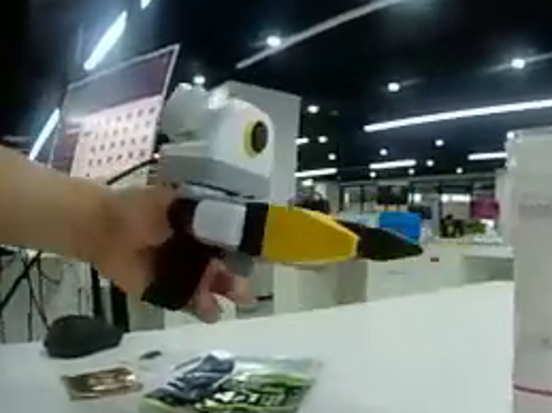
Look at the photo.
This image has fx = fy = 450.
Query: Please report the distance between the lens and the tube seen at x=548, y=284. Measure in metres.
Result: Approximately 0.215 metres.
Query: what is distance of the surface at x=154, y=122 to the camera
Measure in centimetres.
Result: Approximately 69.9 centimetres.
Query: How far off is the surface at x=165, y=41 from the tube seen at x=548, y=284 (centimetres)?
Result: Approximately 485.9 centimetres.
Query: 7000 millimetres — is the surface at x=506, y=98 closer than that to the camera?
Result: Yes.
